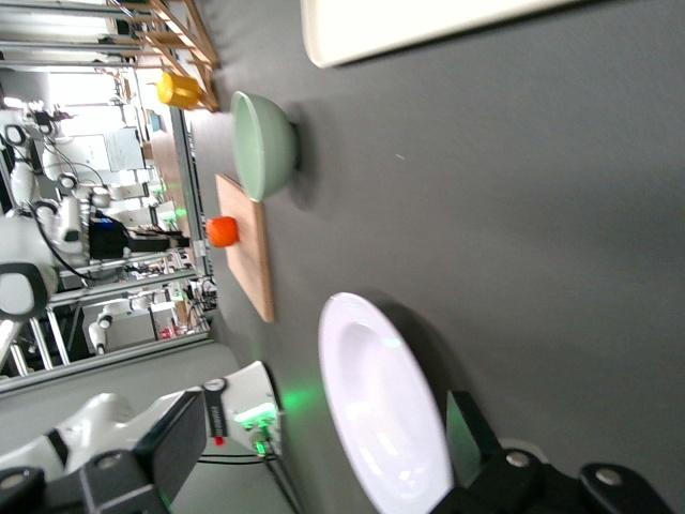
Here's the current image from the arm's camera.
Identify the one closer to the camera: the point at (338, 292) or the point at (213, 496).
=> The point at (338, 292).
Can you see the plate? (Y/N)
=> Y.
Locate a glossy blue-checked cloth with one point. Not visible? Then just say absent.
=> absent
